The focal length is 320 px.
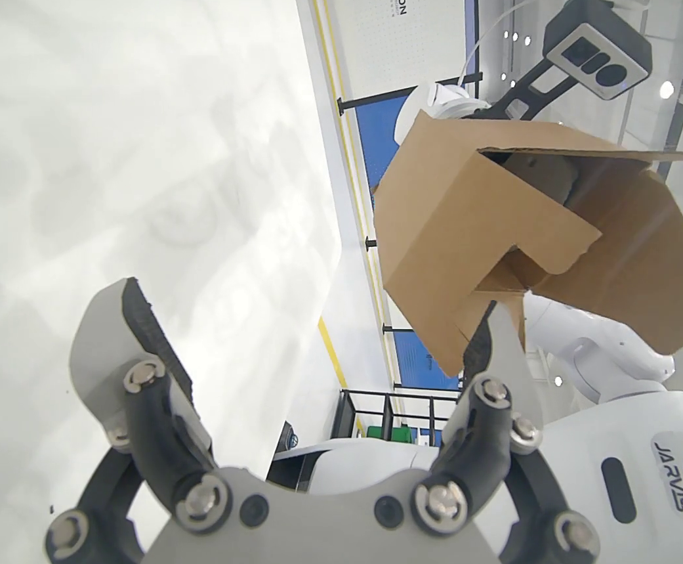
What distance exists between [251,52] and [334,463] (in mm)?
641

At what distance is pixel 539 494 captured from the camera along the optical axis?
0.229 feet

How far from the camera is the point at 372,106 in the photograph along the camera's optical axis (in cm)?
279.4

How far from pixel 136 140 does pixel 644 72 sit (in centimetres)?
34.0

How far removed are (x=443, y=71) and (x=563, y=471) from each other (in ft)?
9.580

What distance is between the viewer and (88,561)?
0.052 m

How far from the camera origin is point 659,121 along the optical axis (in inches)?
151.18

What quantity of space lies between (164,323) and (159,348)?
16.4 centimetres

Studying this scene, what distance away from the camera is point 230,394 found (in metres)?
0.316

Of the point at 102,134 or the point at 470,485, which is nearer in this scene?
the point at 470,485

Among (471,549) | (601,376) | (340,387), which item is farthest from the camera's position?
(340,387)

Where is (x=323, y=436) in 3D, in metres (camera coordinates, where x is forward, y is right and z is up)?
(2.189, -0.125, -1.094)

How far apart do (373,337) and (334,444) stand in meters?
3.192

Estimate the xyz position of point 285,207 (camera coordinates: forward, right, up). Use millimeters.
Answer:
(454, -81, 108)

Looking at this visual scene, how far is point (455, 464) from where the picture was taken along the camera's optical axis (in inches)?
2.69

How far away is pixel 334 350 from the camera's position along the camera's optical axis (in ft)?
8.057

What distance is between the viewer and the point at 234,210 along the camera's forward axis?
329 millimetres

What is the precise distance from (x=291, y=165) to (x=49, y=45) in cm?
33.4

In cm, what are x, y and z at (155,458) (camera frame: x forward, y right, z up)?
(6.3, -4.0, -3.8)

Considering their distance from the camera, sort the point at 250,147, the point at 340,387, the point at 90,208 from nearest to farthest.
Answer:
the point at 90,208 → the point at 250,147 → the point at 340,387

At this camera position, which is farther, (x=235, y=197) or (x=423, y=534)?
(x=235, y=197)

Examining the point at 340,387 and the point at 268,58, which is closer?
the point at 268,58

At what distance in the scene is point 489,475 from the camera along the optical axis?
0.066 metres
